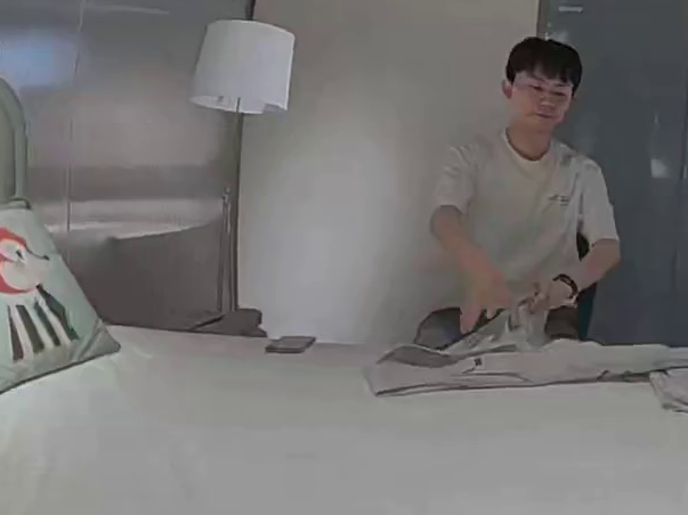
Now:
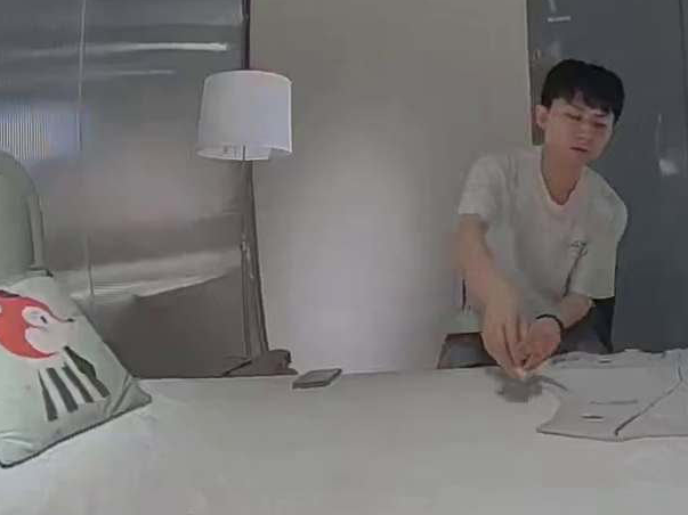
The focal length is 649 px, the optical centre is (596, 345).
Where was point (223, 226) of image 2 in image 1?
[206, 176]
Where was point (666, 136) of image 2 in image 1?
[661, 138]
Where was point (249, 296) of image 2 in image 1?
[225, 251]
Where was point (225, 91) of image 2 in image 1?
[226, 39]
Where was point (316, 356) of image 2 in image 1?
[289, 320]
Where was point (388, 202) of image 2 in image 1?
[376, 171]
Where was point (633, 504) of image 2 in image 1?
[612, 511]
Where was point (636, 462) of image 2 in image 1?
[614, 467]
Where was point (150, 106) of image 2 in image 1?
[149, 46]
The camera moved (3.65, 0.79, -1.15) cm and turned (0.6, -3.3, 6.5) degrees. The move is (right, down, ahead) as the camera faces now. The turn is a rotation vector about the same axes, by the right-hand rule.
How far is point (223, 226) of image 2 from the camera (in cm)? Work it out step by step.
Same point in image 1: (206, 176)
Lens distortion: too large to triangulate
Depth ≈ 250.4 cm
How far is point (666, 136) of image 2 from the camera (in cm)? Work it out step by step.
Same point in image 1: (661, 138)
Lens distortion: too large to triangulate
Depth ≈ 284.4 cm
